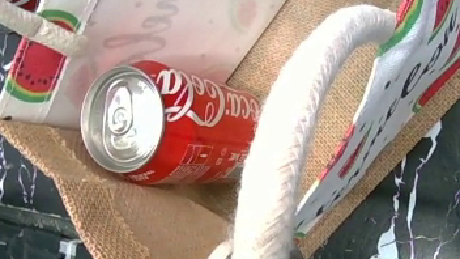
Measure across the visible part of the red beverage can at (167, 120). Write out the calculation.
Real size ~ 6.1 cm
Endpoints: (147, 183), (184, 71)
Size in pixels = sqrt((184 - 147)**2 + (183 - 71)**2) = 118 px
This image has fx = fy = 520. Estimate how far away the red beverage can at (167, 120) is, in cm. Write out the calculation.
Distance = focal length * real size / size in pixels = 520 * 6.1 / 118 = 26.9 cm
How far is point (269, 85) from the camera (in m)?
0.351
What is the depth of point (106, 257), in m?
0.219
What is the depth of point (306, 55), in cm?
10.5
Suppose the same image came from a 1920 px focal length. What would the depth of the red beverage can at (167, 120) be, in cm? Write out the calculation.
Distance = focal length * real size / size in pixels = 1920 * 6.1 / 118 = 99.3 cm
